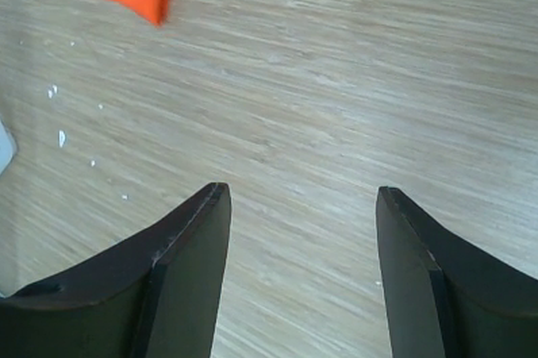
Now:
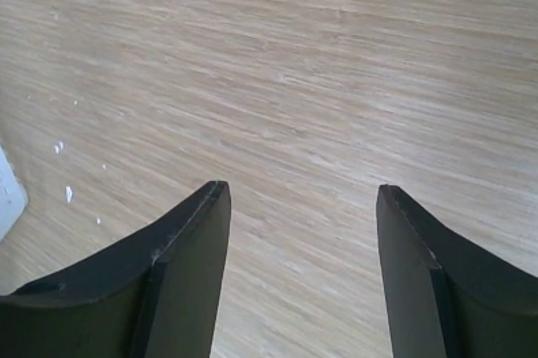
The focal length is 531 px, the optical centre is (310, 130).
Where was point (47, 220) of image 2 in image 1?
[37, 168]
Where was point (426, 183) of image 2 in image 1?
[429, 93]
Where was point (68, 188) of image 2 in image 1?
[61, 132]
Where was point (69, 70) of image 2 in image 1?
[66, 11]
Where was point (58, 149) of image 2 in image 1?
[51, 93]
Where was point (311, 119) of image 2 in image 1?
[318, 41]
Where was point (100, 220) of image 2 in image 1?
[95, 162]
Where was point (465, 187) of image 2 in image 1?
[467, 93]
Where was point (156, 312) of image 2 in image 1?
on the gripper
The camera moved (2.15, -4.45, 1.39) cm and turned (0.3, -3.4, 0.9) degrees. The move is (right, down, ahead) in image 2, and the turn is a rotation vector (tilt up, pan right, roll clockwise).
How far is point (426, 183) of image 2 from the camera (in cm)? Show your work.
Match in image 1: (429, 93)
Lens distortion: small
Corrected for the turn = (429, 93) rotated by (-0.3, 3.4, -0.9) degrees = (462, 93)
Shift in y = 93 - 183 = -90 px
Pixels from centre = 93 - 130 = -37 px
Depth = (focal length * move down - pixels from centre * move ahead) / shift = (531 * (-4.45) - (-37) * 1.39) / (-90) = (-2362.95 - (-51.43)) / (-90) = -2311.52 / (-90) = 25.7 cm
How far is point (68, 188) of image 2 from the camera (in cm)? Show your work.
Match in image 1: (61, 132)
Lens distortion: small
Corrected for the turn = (61, 132) rotated by (-0.3, 3.4, -0.9) degrees = (99, 138)
Shift in y = 138 - 188 = -50 px
Pixels from centre = 138 - 130 = 8 px
Depth = (focal length * move down - pixels from centre * move ahead) / shift = (531 * (-4.45) - 8 * 1.39) / (-50) = (-2362.95 - 11.12) / (-50) = -2374.07 / (-50) = 47.5 cm
